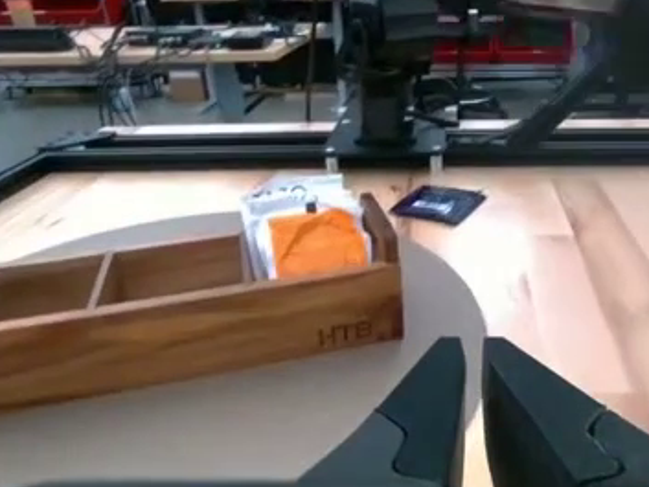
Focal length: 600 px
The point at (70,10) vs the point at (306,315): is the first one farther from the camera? Yep.
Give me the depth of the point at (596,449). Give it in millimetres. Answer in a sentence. Seen from the camera, the point at (596,449) lies at a depth of 60 millimetres.
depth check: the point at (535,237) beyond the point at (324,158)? Nope.
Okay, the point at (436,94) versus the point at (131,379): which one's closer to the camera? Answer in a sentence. Looking at the point at (436,94) and the point at (131,379), the camera sits closer to the point at (131,379).
